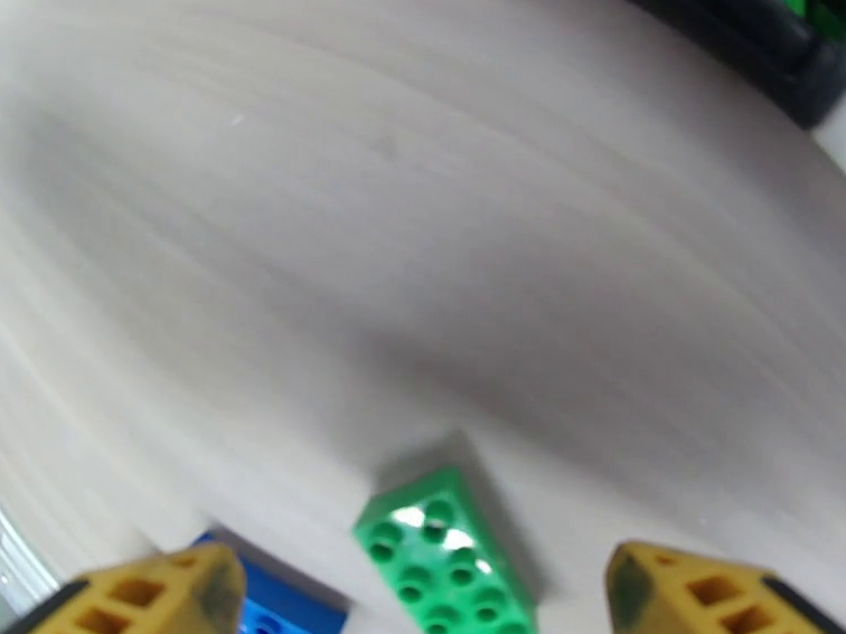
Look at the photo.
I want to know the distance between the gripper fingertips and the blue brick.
About 8.2 centimetres.
